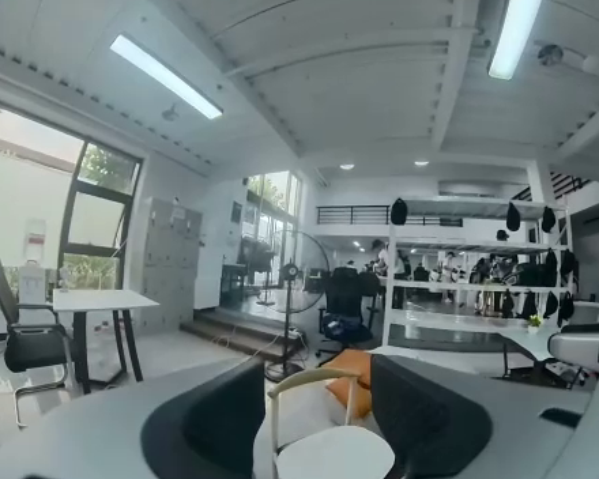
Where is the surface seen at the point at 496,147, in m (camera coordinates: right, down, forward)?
(2.698, -1.349, 2.035)

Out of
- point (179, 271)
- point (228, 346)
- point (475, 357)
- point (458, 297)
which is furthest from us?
point (458, 297)

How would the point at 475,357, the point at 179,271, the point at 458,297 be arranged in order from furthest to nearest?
the point at 458,297 > the point at 179,271 > the point at 475,357

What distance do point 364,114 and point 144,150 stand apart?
341.8cm

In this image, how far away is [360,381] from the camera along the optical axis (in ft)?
4.433

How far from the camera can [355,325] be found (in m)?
2.252

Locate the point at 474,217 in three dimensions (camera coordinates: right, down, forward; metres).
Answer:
(2.291, -0.332, 2.181)

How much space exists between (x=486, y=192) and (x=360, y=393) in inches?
347.88

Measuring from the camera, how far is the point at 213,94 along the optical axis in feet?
6.957

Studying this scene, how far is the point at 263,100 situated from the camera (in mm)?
2208

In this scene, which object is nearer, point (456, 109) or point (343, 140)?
point (456, 109)

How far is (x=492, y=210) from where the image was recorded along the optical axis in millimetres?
1806

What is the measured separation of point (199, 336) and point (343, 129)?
3687 mm

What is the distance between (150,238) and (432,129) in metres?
4.159

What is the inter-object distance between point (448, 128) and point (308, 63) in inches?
77.32

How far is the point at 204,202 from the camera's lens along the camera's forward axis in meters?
4.040

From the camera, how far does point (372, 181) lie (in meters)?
7.890

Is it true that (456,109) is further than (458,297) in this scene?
No

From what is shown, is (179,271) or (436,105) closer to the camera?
(436,105)

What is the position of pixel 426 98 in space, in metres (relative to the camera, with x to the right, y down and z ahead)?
(1.371, -1.601, 1.809)

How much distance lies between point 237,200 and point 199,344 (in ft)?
11.080

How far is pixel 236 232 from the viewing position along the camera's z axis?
4912 millimetres

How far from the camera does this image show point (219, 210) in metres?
4.421
